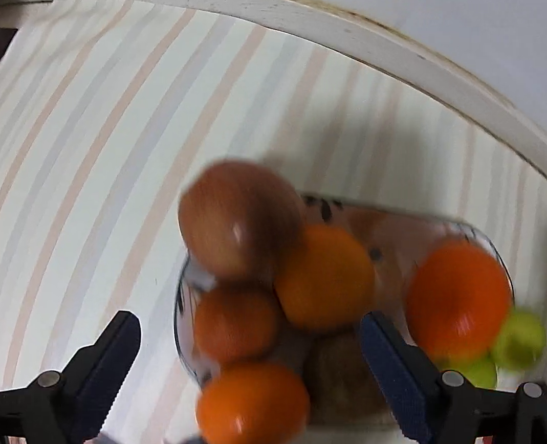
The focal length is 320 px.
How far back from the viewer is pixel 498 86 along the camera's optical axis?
0.227m

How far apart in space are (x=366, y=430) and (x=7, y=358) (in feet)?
1.031

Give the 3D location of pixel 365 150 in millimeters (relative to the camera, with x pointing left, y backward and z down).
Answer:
(-78, -251, -60)

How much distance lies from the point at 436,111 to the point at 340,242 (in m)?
0.197

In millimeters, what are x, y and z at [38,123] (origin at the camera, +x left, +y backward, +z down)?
(222, -227, -96)

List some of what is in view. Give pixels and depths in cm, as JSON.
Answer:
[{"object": "brown apple", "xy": [241, 220], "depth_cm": 14.2}]

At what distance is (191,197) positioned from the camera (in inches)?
5.96

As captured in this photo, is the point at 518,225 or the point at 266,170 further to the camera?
the point at 518,225

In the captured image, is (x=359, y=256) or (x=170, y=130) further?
(x=170, y=130)

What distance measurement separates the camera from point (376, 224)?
0.216m

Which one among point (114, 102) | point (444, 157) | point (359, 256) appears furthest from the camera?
point (444, 157)

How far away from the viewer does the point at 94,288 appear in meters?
0.207

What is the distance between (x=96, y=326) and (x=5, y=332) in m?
0.102

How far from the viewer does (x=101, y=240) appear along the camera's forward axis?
215mm

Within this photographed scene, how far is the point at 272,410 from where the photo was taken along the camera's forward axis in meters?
0.132

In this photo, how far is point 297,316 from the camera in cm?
17.4

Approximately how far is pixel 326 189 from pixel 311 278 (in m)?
0.093

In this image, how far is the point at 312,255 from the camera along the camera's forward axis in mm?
173
